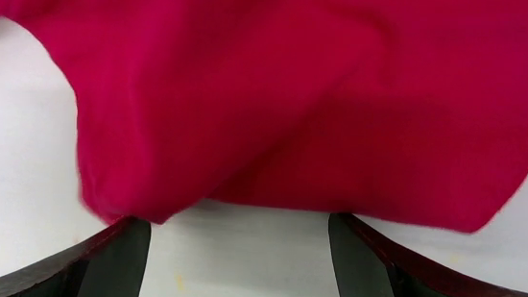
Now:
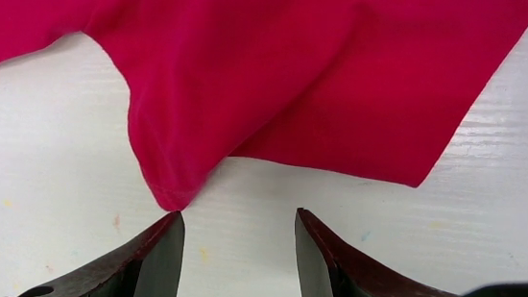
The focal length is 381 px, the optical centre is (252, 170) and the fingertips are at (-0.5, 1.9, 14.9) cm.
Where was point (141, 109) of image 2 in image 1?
[91, 118]
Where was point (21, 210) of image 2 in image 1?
out of view
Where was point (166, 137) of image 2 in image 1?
[125, 154]
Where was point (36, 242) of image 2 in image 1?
out of view
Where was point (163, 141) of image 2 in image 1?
[121, 158]
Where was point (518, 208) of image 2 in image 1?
out of view
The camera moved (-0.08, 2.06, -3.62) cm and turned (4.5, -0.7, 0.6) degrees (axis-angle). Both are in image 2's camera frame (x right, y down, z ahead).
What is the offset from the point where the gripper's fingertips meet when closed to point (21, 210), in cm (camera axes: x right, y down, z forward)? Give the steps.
Match in image 1: out of view, so can't triangulate
Estimated depth ≈ 23.4 cm
Right of the camera ≈ -14.4 cm
Down from the camera ≈ 2.5 cm
Offset = (right, down, depth) − fingertips = (-14.4, 2.5, 23.4) − (-0.5, 1.9, 14.9) = (-13.9, 0.6, 8.5) cm
Between the fingers? no
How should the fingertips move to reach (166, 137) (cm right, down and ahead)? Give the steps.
Match in image 1: (125, 154)
Lens distortion: small
With the camera's turn undone = (125, 154) rotated by (-4.5, 0.7, -0.6) degrees = (130, 185)
Parallax in y = 185 − 137 = 48 px
Pixels from centre = 185 − 170 = 15 px
Depth = (focal length × move down − pixels from centre × move ahead) / parallax = (381 × 2.06 − 15 × (-3.62)) / 48 = (784.86 − (-54.3)) / 48 = 839.16 / 48 = 17.5 cm
Right of the camera = (x − centre x) × depth / focal length = (166 − 252) × 17.5 / 381 = -4.0 cm
Down from the camera = (y − centre y) × depth / focal length = (137 − 170) × 17.5 / 381 = -1.5 cm
Offset = (right, down, depth) − fingertips = (-4.0, -1.5, 17.5) − (-0.5, 1.9, 14.9) = (-3.5, -3.4, 2.6) cm
Between the fingers? no
